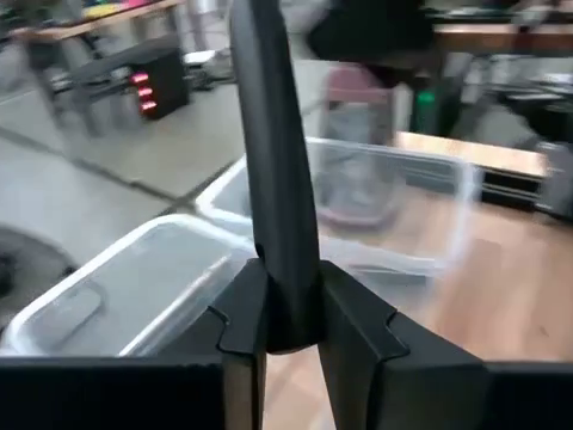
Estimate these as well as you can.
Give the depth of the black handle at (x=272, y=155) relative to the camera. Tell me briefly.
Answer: Around 0.4 feet.
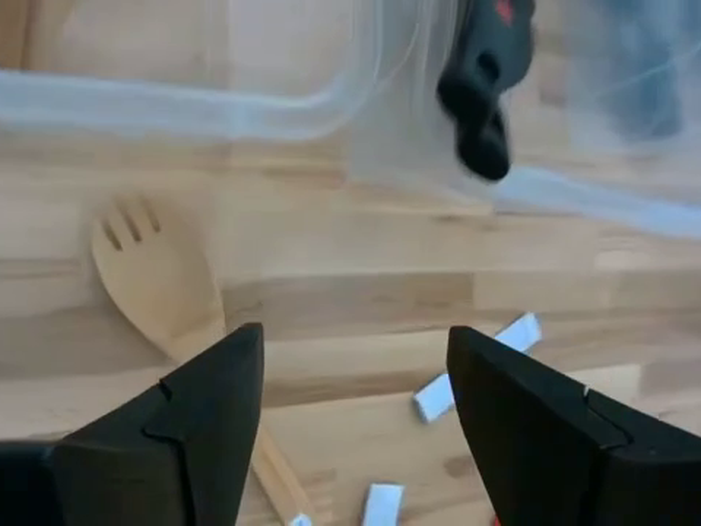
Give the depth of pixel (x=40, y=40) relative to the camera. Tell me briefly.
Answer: Around 0.8 feet.
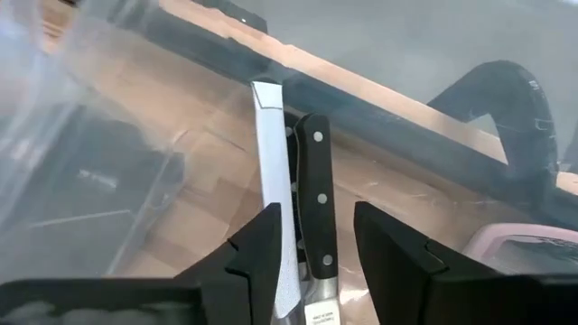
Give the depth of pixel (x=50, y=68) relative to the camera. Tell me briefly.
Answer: Around 0.8 feet.
